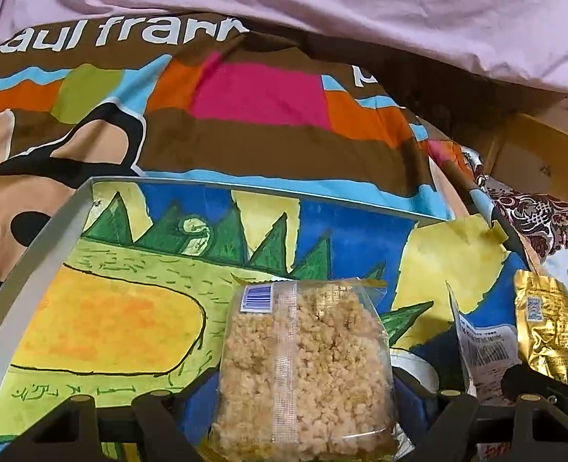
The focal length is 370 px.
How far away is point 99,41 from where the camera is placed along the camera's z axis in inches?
14.29

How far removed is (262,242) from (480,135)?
50.4 centimetres

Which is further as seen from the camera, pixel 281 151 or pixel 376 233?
pixel 281 151

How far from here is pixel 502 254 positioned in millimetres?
264

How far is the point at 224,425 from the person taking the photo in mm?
112

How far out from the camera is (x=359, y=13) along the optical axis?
43.0 centimetres

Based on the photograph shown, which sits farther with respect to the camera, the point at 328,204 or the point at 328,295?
the point at 328,204

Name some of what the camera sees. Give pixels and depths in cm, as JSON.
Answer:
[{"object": "painted tray", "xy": [31, 260], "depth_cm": 19.5}, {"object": "bedspread", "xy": [254, 107], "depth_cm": 35.7}]

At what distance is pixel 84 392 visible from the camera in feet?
0.516

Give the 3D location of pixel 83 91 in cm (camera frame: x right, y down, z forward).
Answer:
(-20.0, -14.7, 30.9)

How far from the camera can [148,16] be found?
40.2 centimetres

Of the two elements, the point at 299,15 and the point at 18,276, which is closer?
the point at 18,276

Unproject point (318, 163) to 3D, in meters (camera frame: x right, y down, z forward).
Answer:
(0.032, -0.064, 0.343)

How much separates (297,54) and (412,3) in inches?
7.10

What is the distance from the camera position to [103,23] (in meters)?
0.382

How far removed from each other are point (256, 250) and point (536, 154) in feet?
1.528

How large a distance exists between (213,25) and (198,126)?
173 millimetres

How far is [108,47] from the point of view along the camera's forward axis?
1.176 ft
